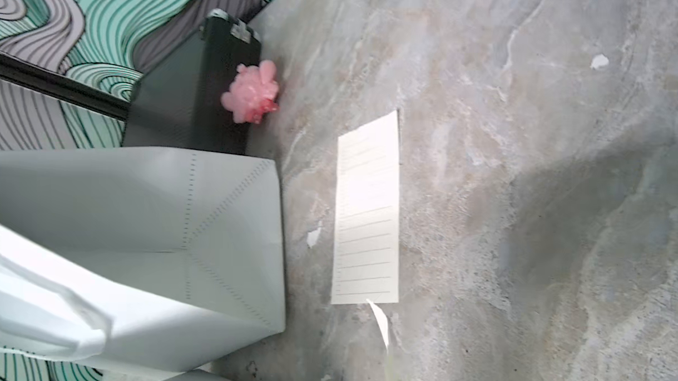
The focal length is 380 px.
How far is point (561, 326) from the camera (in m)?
0.193
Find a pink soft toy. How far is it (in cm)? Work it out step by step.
Location: (251, 93)
Edge pixels: (249, 66), (249, 122)
Size in the image = 122 - 66 = 56 px
Actual size: about 5.7 cm
Depth = focal length * actual size / size in the image = 380 * 5.7 / 56 = 38.7 cm
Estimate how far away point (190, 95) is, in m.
0.432
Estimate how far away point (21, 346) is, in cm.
29.2
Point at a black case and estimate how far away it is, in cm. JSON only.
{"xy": [177, 116], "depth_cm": 44.6}
